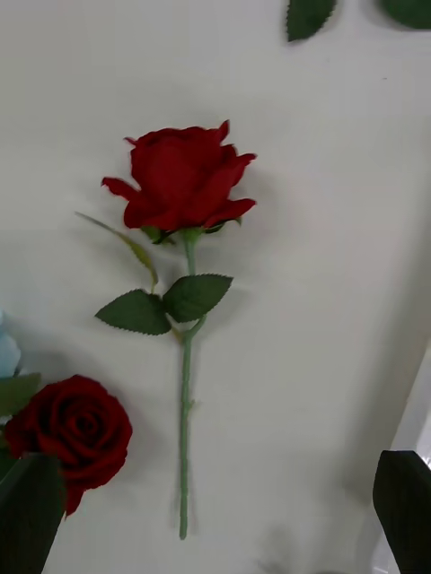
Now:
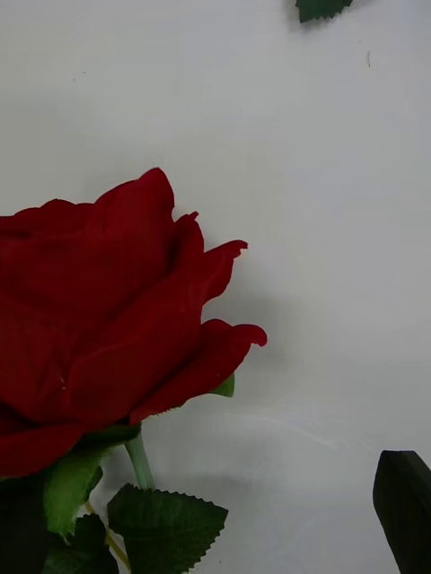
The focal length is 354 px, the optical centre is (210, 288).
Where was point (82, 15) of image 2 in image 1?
[173, 39]
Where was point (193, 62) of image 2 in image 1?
[228, 63]
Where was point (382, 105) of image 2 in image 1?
[332, 89]
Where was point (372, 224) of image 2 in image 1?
[319, 158]
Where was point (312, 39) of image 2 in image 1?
[294, 51]
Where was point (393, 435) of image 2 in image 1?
[321, 282]
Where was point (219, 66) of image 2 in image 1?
[241, 66]
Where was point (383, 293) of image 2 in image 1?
[322, 198]
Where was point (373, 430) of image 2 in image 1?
[309, 278]
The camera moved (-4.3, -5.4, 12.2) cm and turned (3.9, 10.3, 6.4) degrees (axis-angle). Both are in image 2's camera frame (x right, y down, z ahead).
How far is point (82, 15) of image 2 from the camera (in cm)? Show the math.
Same point in image 1: (173, 39)
Lens distortion: too large to triangulate
Depth by eye ≈ 12.7 cm
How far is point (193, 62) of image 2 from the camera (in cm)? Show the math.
Same point in image 1: (228, 63)
Lens distortion: small
Without the rotation = (228, 63) rotated by (-3.9, -10.3, -6.4) degrees = (141, 96)
Disparity in x = 141 − 193 = -52 px
Pixels from centre = 141 − 210 = -69 px
Depth = (focal length × move right − pixels from centre × move ahead) ÷ disparity = (354 × (-4.3) − (-69) × 12.2) ÷ (-52) = (-1522.2 − (-841.8)) ÷ (-52) = -680.4 ÷ (-52) = 13.1 cm
